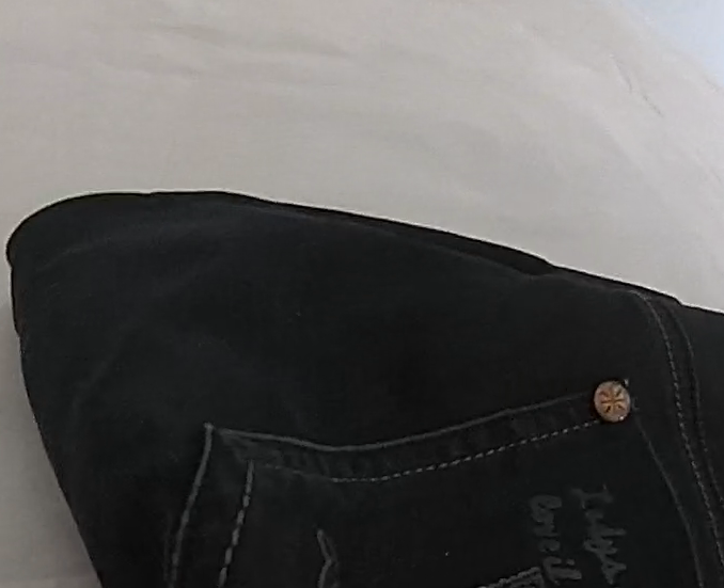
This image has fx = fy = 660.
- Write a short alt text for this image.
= Close-up of dark denim with a stitched pocket on a light fabric surface.
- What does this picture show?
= A pair of dark jeans with a stitched pocket and a round metal rivet lies on a pale, slightly wrinkled cloth.
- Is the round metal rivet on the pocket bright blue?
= No, it's copper-coloured.
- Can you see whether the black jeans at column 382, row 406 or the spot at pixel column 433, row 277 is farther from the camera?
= spot at pixel column 433, row 277
